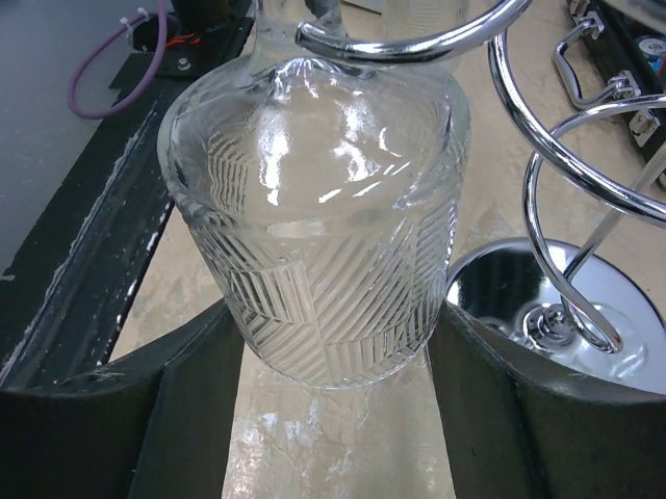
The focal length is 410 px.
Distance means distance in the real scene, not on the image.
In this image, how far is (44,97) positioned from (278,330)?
49.8 cm

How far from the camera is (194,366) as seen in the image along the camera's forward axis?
93mm

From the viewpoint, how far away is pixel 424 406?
249 millimetres

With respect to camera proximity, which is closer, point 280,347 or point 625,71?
point 280,347

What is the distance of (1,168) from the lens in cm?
38.5

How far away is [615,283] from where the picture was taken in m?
0.260

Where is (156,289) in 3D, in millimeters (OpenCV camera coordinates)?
(-140, 26, 310)

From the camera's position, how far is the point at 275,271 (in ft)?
0.281

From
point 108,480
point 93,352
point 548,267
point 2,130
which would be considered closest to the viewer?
point 108,480

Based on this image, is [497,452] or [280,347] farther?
[280,347]

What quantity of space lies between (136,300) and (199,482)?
0.243 m

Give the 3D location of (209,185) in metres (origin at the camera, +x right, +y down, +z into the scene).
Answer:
(-0.027, -0.014, 0.083)

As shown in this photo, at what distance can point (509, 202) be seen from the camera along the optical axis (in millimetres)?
325

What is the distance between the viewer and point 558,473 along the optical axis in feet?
0.204

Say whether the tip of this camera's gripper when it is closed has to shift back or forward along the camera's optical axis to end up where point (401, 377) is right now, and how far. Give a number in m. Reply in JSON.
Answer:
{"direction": "forward", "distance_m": 0.110}

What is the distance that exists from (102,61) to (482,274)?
48.5 cm

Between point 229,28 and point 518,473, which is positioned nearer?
point 518,473

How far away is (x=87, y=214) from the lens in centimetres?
34.6

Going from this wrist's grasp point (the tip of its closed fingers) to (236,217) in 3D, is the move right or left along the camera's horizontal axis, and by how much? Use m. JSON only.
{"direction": "left", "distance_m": 0.019}

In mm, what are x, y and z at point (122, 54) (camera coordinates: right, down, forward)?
(-258, -237, 477)

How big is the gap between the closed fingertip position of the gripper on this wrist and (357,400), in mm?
128

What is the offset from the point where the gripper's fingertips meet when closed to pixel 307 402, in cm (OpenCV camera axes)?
(-2.0, 7.4, 10.7)

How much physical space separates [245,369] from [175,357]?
0.192 m

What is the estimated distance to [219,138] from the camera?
3.32 inches

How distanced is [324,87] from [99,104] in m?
0.446

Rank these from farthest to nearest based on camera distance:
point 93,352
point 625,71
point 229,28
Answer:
point 229,28 > point 625,71 > point 93,352

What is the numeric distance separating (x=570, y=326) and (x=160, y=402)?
22.4 centimetres
